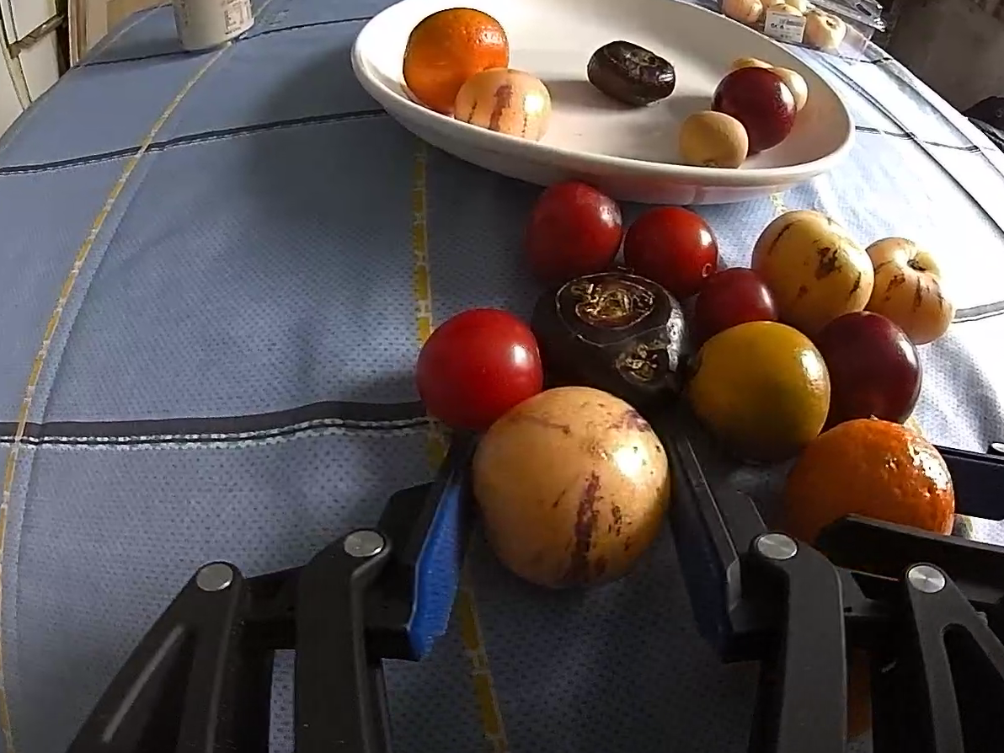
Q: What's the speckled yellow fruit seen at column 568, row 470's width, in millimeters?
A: 40 millimeters
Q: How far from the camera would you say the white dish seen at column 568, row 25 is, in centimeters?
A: 31.0 centimeters
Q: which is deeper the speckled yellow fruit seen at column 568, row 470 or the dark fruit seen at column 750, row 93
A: The dark fruit
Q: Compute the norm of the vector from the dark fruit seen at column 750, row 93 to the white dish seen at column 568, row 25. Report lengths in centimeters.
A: 16.0 centimeters
